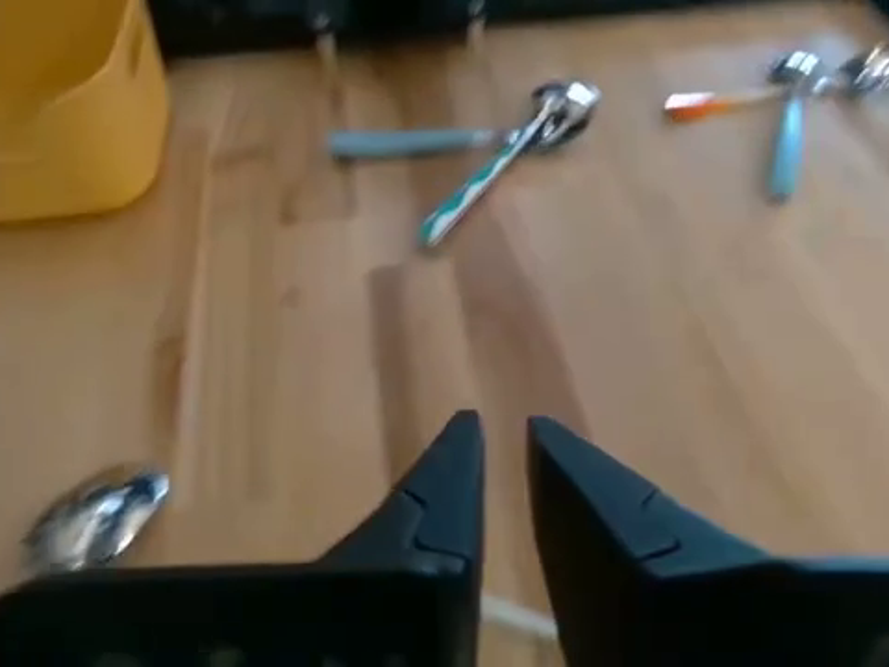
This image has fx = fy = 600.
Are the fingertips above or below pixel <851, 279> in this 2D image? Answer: The fingertips appear below pixel <851, 279> in the 2D image.
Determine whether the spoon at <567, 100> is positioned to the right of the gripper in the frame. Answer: yes
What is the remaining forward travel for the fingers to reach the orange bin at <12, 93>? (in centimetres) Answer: Depth-wise, along the approach, the orange bin at <12, 93> lies in front of the fingers by 31.3 centimetres.
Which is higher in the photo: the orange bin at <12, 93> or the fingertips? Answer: The orange bin at <12, 93> is higher in the photo.
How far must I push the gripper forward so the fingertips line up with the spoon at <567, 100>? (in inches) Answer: The axial distance from the jaws to the spoon at <567, 100> is 12.3 inches.
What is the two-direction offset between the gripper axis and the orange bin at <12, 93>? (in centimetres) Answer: To center the orange bin at <12, 93> on the tool axis, the gripper moves 29.8 centimetres to the left and 6.7 centimetres up.
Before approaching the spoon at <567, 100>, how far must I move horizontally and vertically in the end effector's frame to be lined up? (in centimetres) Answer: The alignment correction needed for the spoon at <567, 100> in gripper coordinates is 5.6 centimetres to the right and 6.1 centimetres up.
